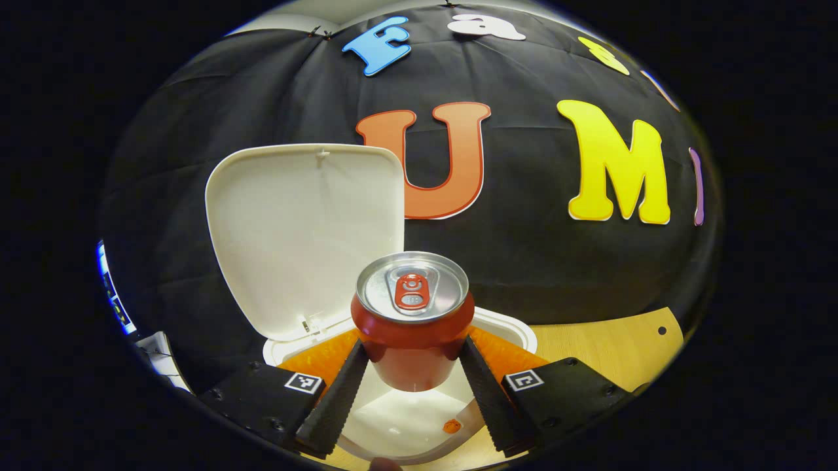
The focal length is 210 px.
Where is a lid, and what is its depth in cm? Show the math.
Pixel: (411, 286)
Edges: (356, 287), (467, 287)
Size in the image = 467 - 356 = 111 px
True size ≈ 5.4 cm
Distance = focal length · true size / size in the image = 210 · 5.4 / 111 = 10.2 cm
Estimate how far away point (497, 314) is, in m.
0.19
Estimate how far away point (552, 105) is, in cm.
27.9
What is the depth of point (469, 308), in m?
0.10
